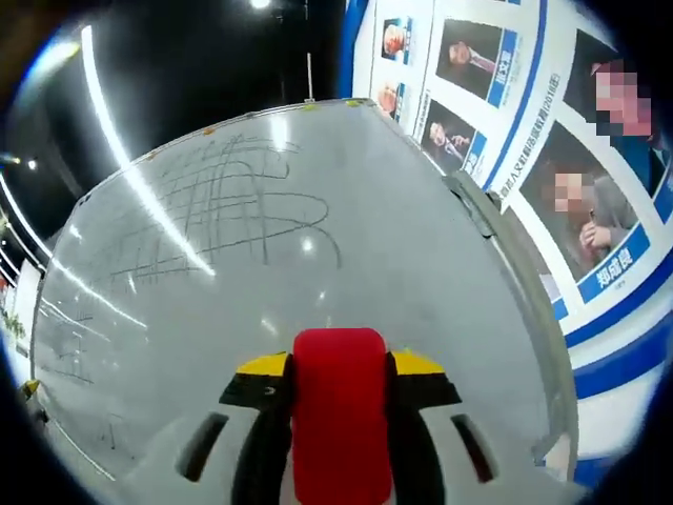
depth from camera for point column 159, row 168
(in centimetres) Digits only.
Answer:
27.5
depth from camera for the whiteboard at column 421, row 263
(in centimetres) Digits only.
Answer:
16.1
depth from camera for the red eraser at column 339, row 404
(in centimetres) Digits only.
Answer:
8.4
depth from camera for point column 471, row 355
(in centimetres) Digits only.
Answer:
11.9
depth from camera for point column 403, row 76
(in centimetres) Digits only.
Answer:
51.1
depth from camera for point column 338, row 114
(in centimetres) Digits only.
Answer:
33.4
